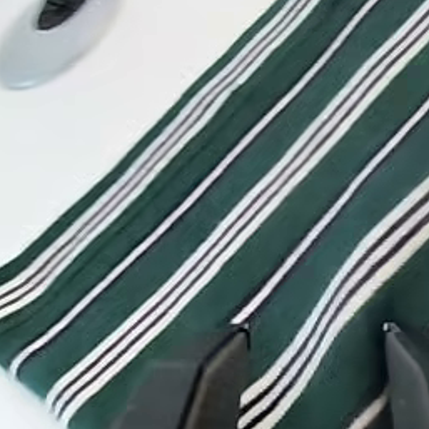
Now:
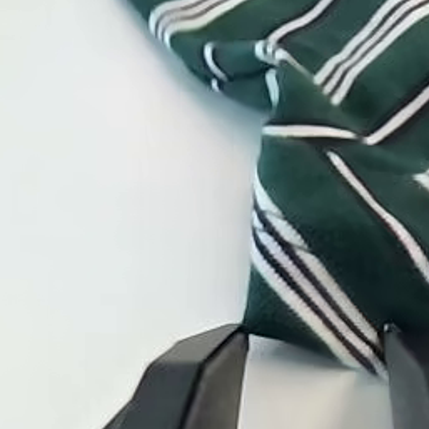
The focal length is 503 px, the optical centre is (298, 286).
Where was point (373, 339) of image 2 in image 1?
moved
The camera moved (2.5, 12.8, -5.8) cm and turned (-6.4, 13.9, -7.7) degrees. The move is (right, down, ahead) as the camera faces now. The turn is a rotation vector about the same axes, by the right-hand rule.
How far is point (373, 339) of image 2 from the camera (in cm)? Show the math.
Match in image 1: it moved, so can't triangulate
Depth by eye ≈ 9.8 cm
